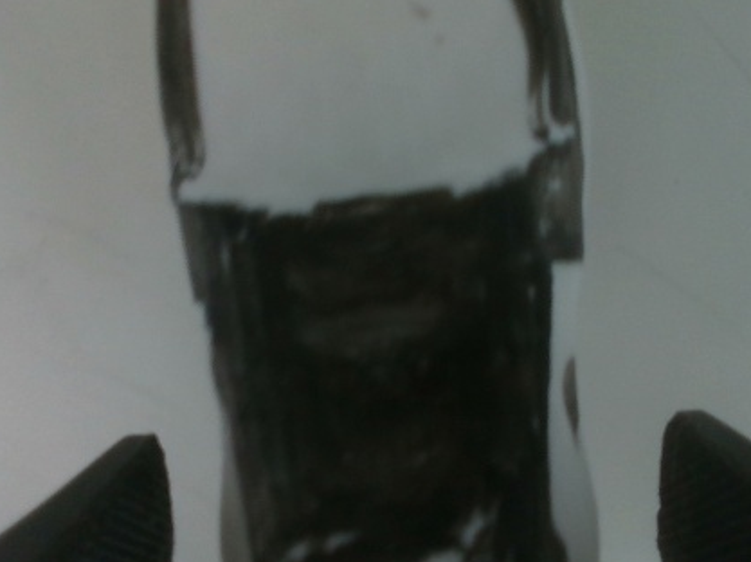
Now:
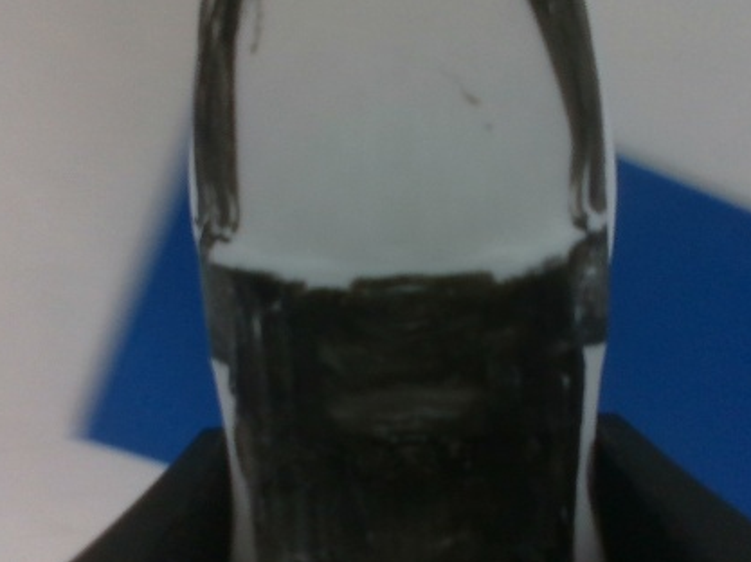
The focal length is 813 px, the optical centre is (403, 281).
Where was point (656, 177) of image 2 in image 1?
out of view
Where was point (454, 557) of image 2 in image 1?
moved
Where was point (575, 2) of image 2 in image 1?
out of view
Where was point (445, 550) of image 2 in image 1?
moved
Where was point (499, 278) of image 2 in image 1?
moved
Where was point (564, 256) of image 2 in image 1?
moved
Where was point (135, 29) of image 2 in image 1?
out of view
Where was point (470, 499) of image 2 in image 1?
moved
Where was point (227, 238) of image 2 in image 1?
moved
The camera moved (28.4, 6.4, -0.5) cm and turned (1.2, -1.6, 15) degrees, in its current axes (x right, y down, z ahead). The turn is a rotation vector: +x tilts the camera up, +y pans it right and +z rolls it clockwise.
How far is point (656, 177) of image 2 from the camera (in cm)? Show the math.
Match in image 1: out of view, so can't triangulate
Depth by eye ~ 16.3 cm
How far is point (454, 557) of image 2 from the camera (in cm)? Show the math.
Match in image 1: it moved, so can't triangulate
Depth by eye ~ 8.2 cm
